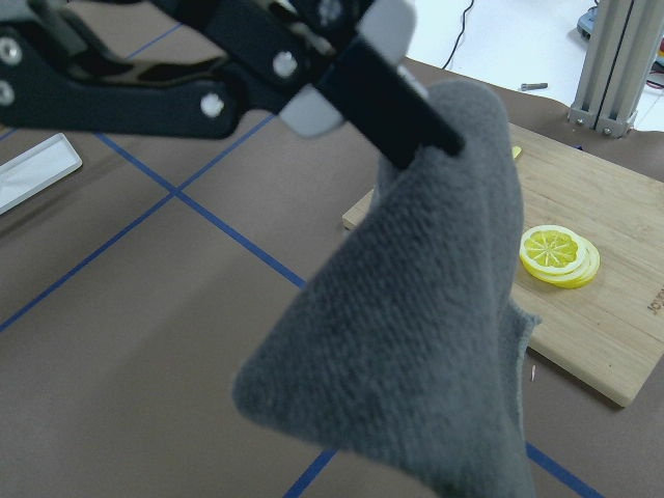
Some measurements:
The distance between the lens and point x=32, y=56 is 10.4 cm.
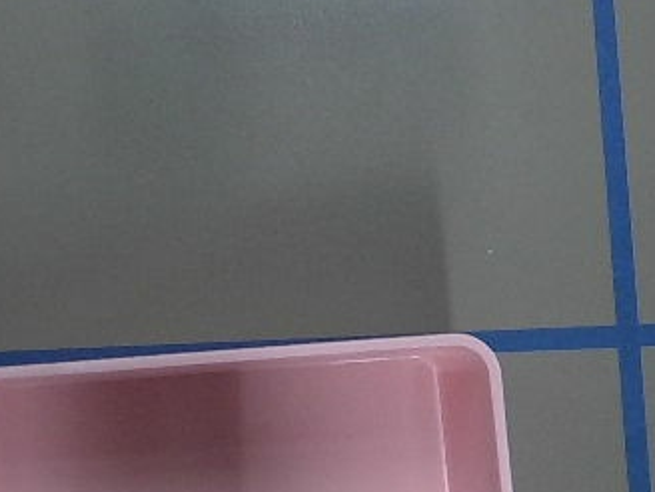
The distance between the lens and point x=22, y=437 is 42.7 cm.
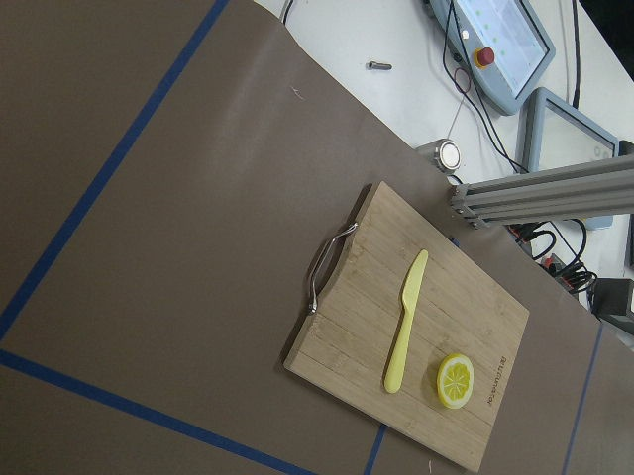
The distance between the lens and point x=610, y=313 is 97.2 cm.
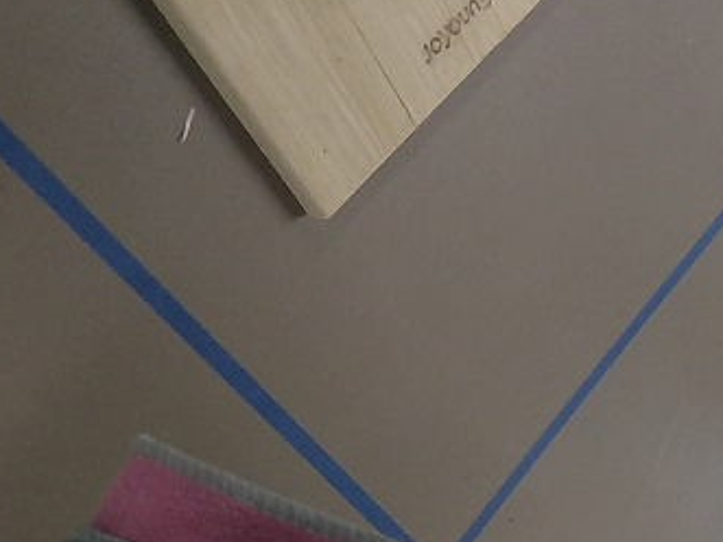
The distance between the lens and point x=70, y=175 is 41.3 cm.
